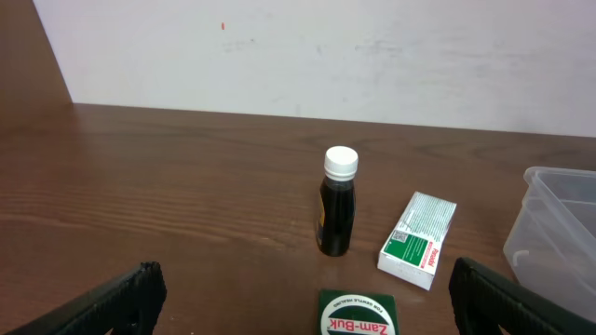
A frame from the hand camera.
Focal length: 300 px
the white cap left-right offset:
0.036 m right
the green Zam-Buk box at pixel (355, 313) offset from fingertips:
0.044 m right, 0.133 m down, 0.091 m forward
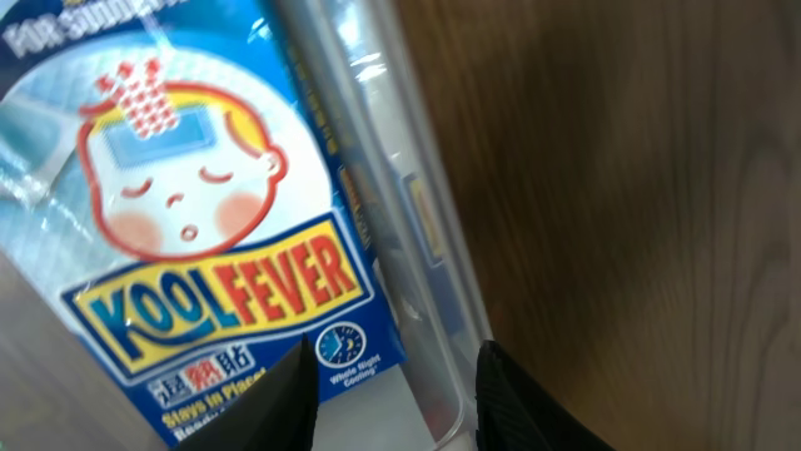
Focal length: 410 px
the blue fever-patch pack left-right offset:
0.072 m left
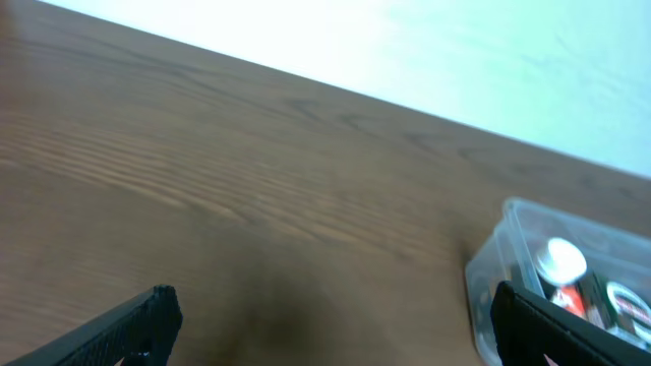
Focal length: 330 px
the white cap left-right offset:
0.177 m right
